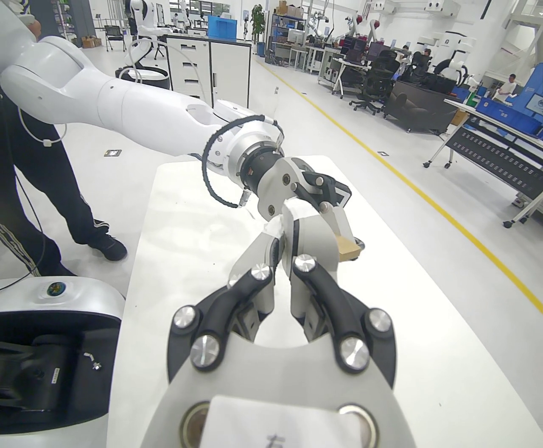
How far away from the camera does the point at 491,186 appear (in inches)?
93.54

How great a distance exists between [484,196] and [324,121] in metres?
2.355

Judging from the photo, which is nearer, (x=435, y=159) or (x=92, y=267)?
(x=92, y=267)

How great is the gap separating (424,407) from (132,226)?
1.589 metres

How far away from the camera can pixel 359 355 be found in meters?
0.063

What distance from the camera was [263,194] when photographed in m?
0.251

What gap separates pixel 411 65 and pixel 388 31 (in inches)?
129.01

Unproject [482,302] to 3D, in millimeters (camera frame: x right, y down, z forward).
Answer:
(1308, 568, 1137)

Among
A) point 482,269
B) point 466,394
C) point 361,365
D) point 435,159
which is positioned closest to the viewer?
point 361,365

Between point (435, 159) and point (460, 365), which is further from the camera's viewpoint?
point (435, 159)

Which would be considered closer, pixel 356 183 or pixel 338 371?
pixel 338 371

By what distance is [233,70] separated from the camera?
2.183m

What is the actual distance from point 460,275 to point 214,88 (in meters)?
2.835

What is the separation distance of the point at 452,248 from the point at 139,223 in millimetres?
2299

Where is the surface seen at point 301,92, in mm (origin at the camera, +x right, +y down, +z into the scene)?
(678, -2610, 4390)

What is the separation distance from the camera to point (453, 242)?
5.004 ft

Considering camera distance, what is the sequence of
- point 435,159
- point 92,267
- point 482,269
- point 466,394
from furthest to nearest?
point 435,159
point 482,269
point 92,267
point 466,394

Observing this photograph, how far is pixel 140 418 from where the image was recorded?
0.224 metres

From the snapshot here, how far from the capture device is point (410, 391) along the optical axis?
0.878 feet

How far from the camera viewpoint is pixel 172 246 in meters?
0.421

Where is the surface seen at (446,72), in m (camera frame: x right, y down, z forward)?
(2.922, -2.313, 3.112)

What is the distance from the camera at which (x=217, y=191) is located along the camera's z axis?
566 mm

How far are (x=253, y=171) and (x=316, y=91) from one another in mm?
5405
